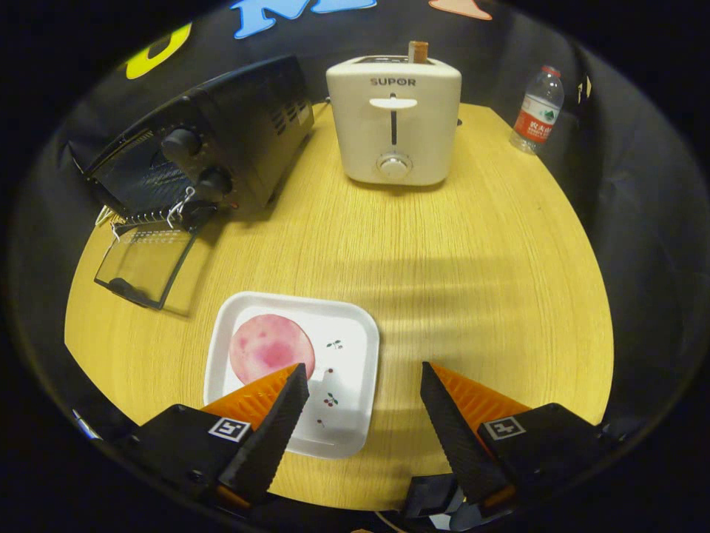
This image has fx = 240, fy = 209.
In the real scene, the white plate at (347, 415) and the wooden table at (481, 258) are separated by 0.200 m, point to point.
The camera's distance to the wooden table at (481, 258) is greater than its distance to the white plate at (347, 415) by 0.063 m.
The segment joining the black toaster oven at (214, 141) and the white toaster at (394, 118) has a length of 0.166 m.
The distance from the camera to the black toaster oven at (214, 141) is 0.156 m.
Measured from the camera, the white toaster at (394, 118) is 0.177 m away.
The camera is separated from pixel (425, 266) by 0.214 m.
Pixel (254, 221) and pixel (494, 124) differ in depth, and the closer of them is pixel (254, 221).
